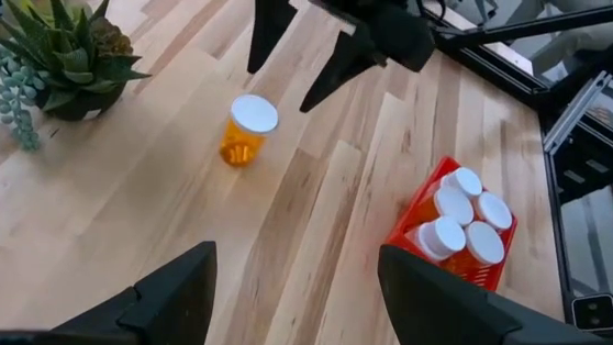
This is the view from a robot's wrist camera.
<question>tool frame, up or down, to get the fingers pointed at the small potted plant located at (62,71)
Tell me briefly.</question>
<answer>It's up.</answer>
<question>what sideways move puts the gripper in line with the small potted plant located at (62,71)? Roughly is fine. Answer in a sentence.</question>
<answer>The left/right gap between the gripper fingers and the small potted plant located at (62,71) measures 17 centimeters to the left.</answer>
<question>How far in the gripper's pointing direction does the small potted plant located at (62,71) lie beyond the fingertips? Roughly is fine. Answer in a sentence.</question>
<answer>Depth-wise, along the approach, the small potted plant located at (62,71) lies in front of the fingers by 18 centimeters.</answer>
